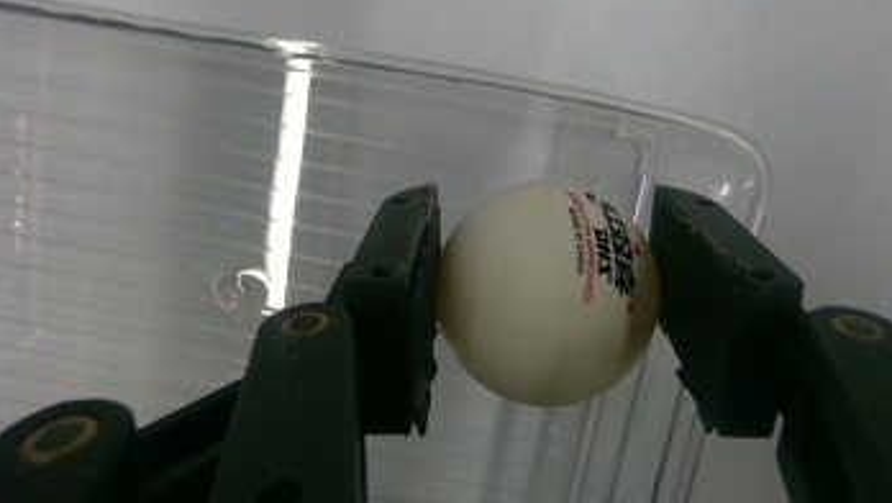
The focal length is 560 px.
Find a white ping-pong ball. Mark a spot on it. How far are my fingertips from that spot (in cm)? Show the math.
Where the fingertips would meet: at (544, 232), depth ≈ 11.4 cm
White ping-pong ball: at (544, 293), depth ≈ 7.5 cm
Ahead = object depth - fingertip depth = 7.5 - 11.4 = -3.9 cm
Right of the fingertips ≈ -0.3 cm
Down from the fingertips ≈ 0.6 cm
Total distance = sqrt(ahead^2 + right^2 + down^2) = sqrt((-3.9)^2 + (-0.3)^2 + 0.6^2) = 4.0 cm
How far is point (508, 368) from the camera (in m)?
0.077
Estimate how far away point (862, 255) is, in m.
0.184
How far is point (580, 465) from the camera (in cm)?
20.4
